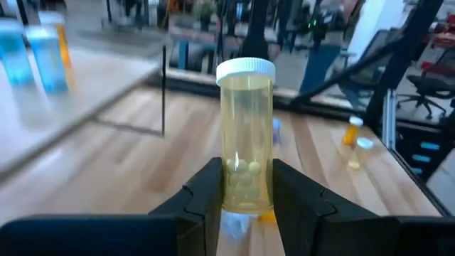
Physically, the yellow bottle is about 6.5 cm in length.
In reality, the yellow bottle is 2.4 cm wide.
